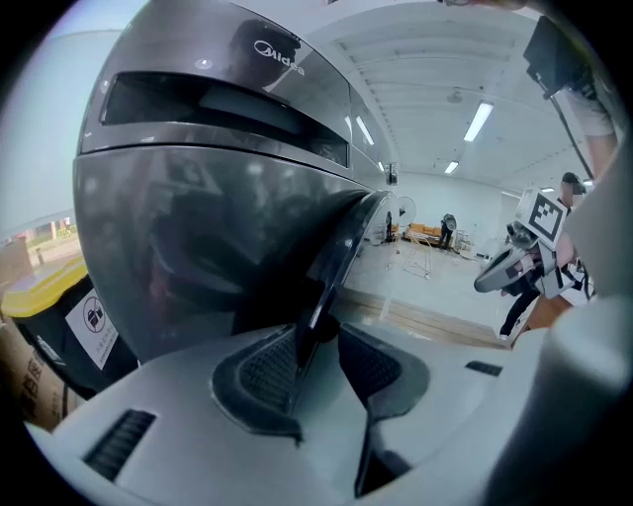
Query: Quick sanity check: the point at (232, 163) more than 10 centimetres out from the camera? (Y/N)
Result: N
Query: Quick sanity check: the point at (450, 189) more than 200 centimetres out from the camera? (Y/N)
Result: Y
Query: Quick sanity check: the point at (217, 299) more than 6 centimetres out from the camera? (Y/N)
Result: Y
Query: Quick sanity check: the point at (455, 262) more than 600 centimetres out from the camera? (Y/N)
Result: N
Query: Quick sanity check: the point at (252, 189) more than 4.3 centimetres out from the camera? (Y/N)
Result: Y
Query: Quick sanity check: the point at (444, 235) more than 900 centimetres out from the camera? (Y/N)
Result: N
